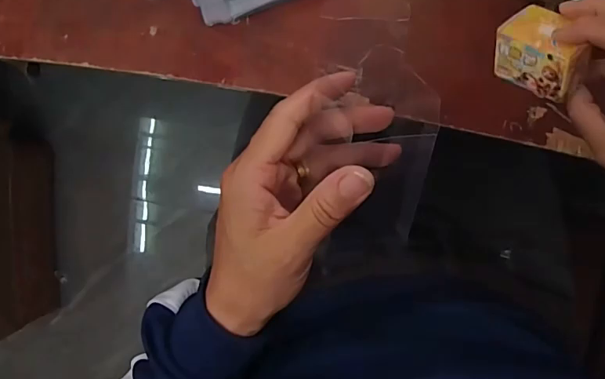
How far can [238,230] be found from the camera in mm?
254

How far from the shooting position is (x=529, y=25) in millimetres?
254

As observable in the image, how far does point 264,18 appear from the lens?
35.6 centimetres

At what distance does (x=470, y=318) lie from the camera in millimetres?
308

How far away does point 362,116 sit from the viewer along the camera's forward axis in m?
0.286

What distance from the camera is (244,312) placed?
10.47 inches

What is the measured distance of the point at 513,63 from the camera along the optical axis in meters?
0.261
